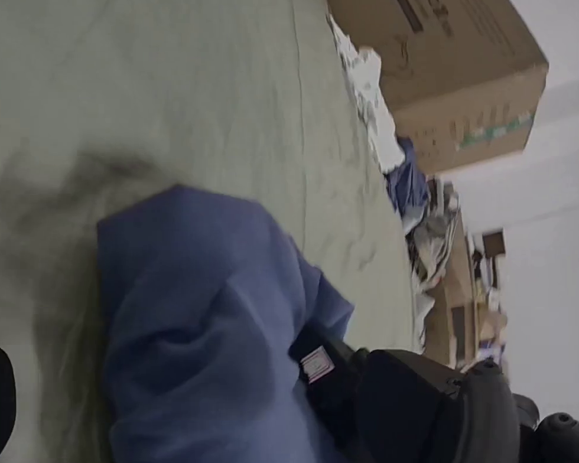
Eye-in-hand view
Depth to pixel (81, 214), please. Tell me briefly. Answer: The range from the camera to pixel (81, 214) is 4.3 inches.
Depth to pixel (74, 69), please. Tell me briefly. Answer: The range from the camera to pixel (74, 69) is 4.4 inches.
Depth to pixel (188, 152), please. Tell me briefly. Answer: The range from the camera to pixel (188, 152) is 6.8 inches.
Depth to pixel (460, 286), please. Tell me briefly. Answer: The range from the camera to pixel (460, 286) is 65.6 inches.
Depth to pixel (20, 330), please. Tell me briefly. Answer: The range from the camera to pixel (20, 330) is 3.2 inches.
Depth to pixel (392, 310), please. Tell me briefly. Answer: The range from the camera to pixel (392, 310) is 23.9 inches.
